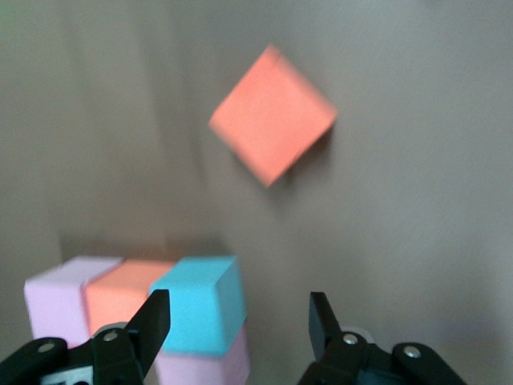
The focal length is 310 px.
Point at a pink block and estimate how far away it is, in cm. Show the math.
Pixel: (177, 369)
Edge pixels: (156, 365), (248, 353)
Size in the image = sqrt((248 - 156)^2 + (365 - 353)^2) = 93 px
Physical size: about 8.6 cm
Distance = focal length * physical size / size in the image = 310 * 8.6 / 93 = 28.7 cm
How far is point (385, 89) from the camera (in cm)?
23.6
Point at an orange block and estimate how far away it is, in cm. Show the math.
Pixel: (275, 114)
Edge pixels: (238, 84), (305, 151)
Size in the image = sqrt((305 - 238)^2 + (151 - 84)^2) = 95 px
Physical size: about 6.2 cm
Distance = focal length * physical size / size in the image = 310 * 6.2 / 95 = 20.2 cm
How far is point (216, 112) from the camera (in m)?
0.211
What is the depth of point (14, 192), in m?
0.346
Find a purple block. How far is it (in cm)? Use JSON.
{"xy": [54, 293], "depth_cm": 27.8}
